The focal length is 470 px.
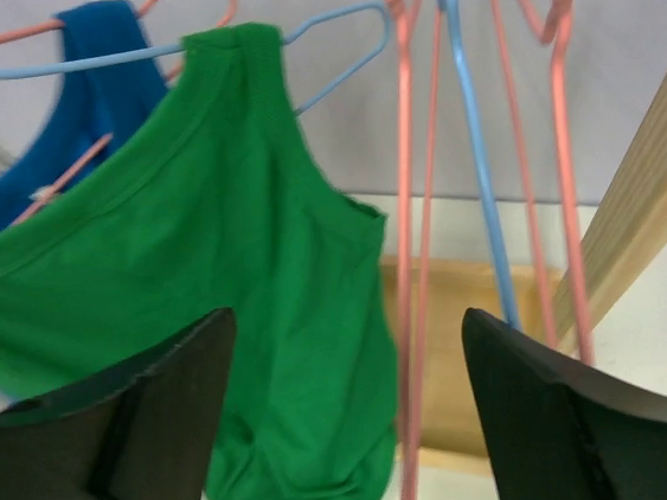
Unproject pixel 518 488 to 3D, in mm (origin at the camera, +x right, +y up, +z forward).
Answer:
(40, -52, 98)

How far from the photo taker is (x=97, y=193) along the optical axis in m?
0.257

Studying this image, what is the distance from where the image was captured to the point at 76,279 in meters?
0.284

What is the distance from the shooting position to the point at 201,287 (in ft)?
1.164

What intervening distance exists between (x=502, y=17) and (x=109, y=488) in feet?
1.475

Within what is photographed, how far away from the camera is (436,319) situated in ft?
1.925

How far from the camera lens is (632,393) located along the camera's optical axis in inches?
3.03

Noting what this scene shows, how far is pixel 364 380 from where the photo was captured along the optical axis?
0.452 metres

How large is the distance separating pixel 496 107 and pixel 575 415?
0.486m

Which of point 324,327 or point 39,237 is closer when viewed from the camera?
point 39,237

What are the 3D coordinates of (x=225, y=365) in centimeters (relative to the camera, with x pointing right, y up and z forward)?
(-3.2, -3.4, 13.8)

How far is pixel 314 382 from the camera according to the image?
0.416 meters

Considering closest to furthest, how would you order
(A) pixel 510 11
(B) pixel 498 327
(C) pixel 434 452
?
(B) pixel 498 327 → (A) pixel 510 11 → (C) pixel 434 452

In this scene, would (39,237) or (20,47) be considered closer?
(39,237)

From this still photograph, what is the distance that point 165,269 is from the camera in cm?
32.1

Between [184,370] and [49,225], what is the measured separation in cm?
19.6

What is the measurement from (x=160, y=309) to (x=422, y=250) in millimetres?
373

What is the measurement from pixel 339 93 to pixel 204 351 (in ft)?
1.507

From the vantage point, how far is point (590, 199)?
0.610 metres

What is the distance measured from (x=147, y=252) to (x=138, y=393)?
0.759ft

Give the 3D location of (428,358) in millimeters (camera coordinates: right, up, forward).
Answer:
(117, -134, 567)

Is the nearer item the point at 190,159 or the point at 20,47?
the point at 190,159

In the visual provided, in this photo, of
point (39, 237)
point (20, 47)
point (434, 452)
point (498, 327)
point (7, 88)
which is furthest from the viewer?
point (7, 88)
